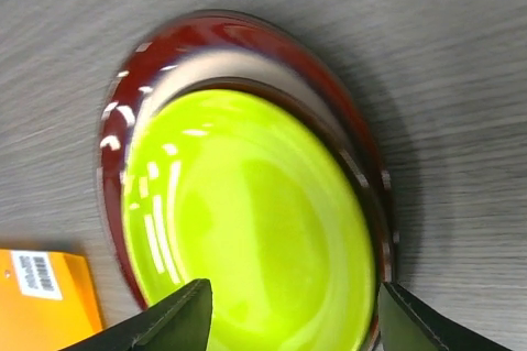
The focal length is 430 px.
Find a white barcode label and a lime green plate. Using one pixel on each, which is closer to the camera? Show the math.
White barcode label: at (31, 265), depth ≈ 36.4 cm
Lime green plate: at (239, 200), depth ≈ 19.9 cm
Comparison: 19.9 < 36.4
Closer: lime green plate
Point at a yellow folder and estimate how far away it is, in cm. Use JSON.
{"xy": [26, 304], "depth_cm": 39.6}
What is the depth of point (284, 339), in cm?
20.4
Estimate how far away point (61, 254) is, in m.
0.332
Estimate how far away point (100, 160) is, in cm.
26.1
